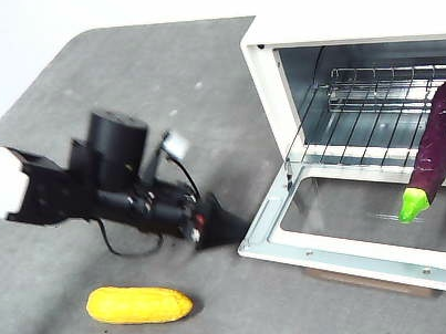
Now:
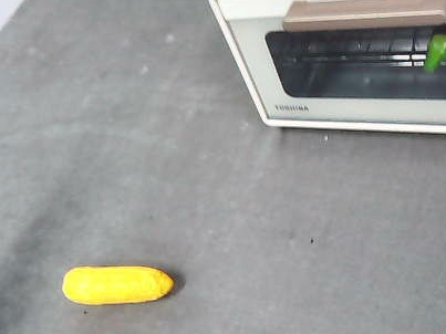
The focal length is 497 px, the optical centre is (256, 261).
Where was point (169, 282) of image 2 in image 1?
[189, 304]
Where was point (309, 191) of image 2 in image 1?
[325, 225]
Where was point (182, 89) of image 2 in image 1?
[208, 130]
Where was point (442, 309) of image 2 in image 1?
out of view
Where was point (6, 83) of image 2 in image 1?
[42, 120]
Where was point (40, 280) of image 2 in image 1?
[64, 300]
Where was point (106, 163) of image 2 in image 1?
hidden
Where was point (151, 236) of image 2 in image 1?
[172, 262]
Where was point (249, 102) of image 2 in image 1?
[270, 143]
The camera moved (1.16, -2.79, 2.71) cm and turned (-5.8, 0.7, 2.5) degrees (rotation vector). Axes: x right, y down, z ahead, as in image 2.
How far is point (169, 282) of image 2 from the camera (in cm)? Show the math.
Match in image 1: (189, 304)
Lens distortion: small
With the camera's turn undone = (189, 304) rotated by (5.8, -0.7, -2.5) degrees = (184, 257)
Disparity in y = 257 - 282 = -25 px
Pixels from centre = 257 - 261 = -4 px
Depth = (focal length × move down - pixels from centre × move ahead) / disparity = (497 × (-2.79) - (-4) × 2.71) / (-25) = (-1386.63 - (-10.84)) / (-25) = -1375.79 / (-25) = 55.0 cm
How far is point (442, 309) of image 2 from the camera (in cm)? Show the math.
Match in image 1: out of view, so can't triangulate
Depth ≈ 45.5 cm
